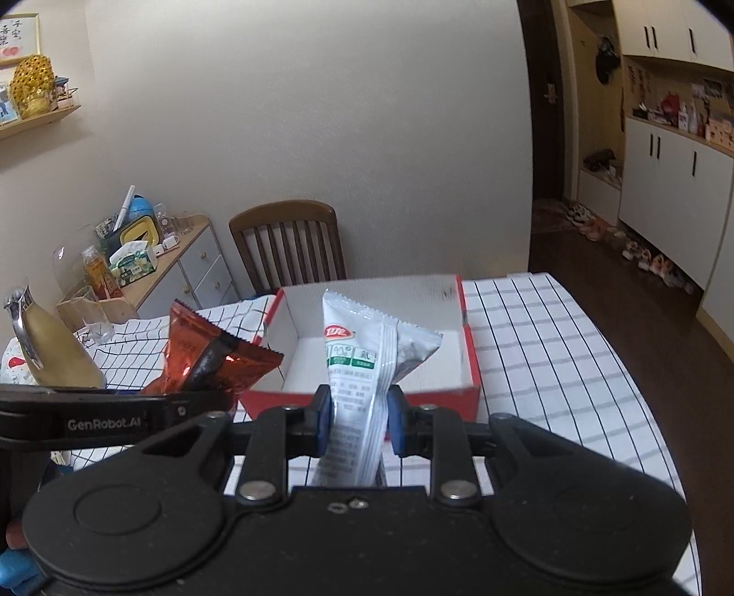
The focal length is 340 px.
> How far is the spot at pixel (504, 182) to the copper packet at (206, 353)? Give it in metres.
1.248 m
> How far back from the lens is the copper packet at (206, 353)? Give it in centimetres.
19.0 cm
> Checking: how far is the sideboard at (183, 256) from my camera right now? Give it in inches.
39.8 in
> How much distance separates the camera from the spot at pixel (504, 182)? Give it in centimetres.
113.4 cm
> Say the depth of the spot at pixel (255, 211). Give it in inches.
46.2 in
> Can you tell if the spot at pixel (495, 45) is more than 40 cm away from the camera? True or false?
True
